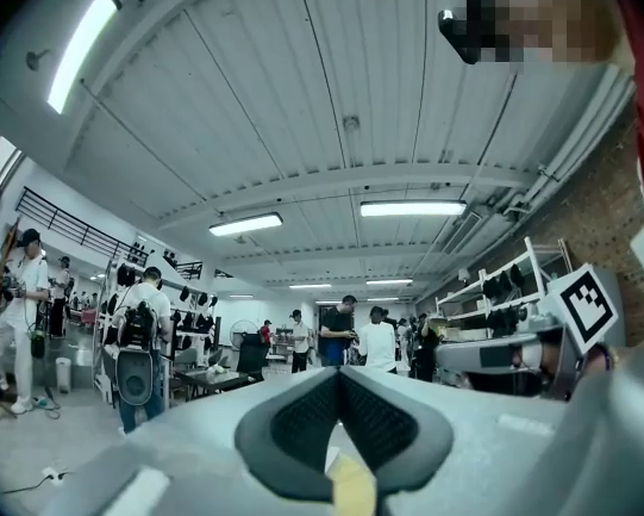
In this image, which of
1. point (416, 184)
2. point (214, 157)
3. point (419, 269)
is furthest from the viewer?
point (419, 269)

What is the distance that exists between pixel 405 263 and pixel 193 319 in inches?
176.81

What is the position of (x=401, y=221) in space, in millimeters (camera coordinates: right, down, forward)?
(1215, -580, 2594)

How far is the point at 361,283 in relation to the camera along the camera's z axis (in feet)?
13.82

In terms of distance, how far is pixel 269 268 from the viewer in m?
4.30

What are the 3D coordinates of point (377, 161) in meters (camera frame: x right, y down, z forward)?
(0.565, -1.005, 1.702)

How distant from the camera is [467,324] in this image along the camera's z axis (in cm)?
255.9

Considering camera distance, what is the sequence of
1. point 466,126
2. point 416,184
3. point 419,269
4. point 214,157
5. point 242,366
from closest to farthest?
1. point 466,126
2. point 214,157
3. point 416,184
4. point 242,366
5. point 419,269

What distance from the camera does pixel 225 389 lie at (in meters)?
1.68

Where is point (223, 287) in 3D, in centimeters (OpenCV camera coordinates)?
(-284.3, 82.0, 477.1)

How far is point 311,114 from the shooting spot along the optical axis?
4.281ft

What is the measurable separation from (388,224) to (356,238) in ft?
2.17

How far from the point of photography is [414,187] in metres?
1.96

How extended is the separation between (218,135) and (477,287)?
12.229ft

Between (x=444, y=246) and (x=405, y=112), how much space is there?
2.56 meters

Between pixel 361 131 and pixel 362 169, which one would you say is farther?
pixel 362 169

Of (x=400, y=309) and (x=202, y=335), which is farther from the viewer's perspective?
(x=400, y=309)

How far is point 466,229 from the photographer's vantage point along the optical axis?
213.6 cm

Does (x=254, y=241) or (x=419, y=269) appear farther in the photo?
(x=419, y=269)

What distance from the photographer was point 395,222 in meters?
2.63

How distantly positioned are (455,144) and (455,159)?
188 mm

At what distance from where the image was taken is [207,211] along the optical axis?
2.21 metres

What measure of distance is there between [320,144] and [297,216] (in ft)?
3.97
